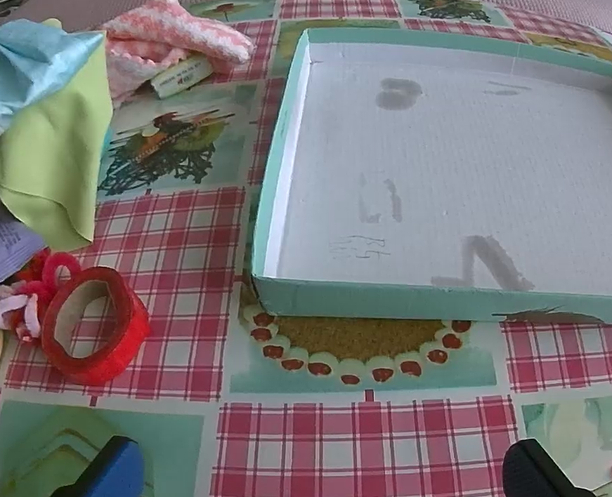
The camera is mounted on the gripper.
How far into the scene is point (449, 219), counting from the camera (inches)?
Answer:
About 8.4 inches.
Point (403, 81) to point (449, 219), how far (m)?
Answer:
About 0.136 meters.
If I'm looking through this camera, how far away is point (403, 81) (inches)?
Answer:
About 11.6 inches.
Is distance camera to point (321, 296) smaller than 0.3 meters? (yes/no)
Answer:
Yes.
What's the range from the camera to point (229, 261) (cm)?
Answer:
About 21.2 centimeters.
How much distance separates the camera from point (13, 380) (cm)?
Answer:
About 17.6 centimeters.
